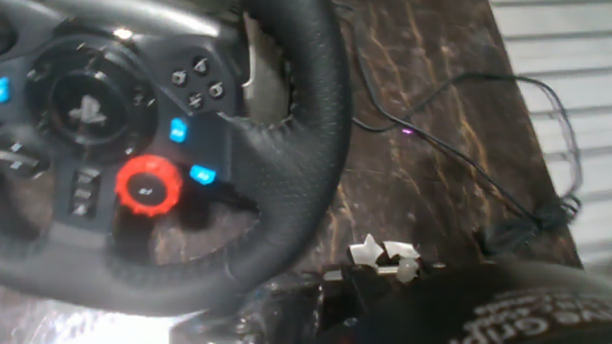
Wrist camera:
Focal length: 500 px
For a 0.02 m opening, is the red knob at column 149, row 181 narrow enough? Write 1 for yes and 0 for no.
0
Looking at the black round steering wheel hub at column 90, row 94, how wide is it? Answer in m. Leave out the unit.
0.07
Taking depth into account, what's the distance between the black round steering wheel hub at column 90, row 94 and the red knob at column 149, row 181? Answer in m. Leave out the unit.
0.06
